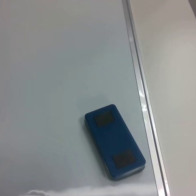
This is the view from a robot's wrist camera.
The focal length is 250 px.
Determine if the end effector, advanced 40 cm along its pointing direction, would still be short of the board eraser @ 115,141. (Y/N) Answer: N
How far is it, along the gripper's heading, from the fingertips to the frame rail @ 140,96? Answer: 33.0 cm in the pointing direction.
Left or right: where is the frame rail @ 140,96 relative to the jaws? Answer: Looks like right.
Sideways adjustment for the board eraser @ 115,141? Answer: 4.0 cm to the right, roughly.
